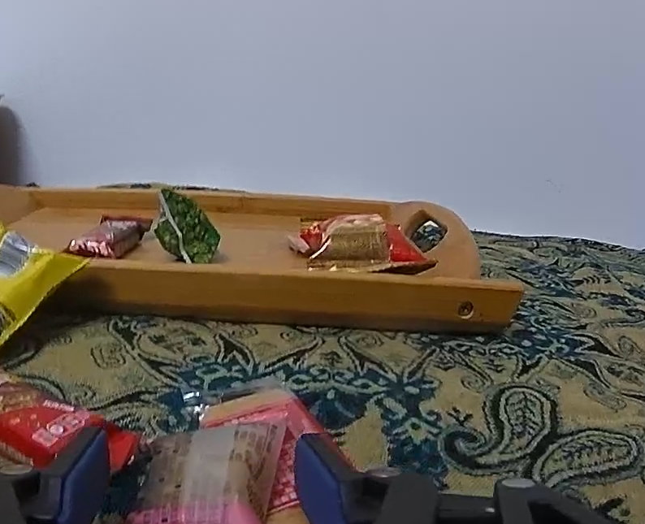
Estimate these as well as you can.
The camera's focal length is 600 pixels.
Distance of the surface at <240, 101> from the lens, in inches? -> 27 in
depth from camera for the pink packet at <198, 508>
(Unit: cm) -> 12 cm
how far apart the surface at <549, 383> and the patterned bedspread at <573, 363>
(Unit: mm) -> 32 mm
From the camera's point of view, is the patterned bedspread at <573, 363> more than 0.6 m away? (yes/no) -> no
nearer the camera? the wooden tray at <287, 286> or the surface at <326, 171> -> the wooden tray at <287, 286>
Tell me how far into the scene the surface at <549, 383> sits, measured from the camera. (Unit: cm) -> 25 cm
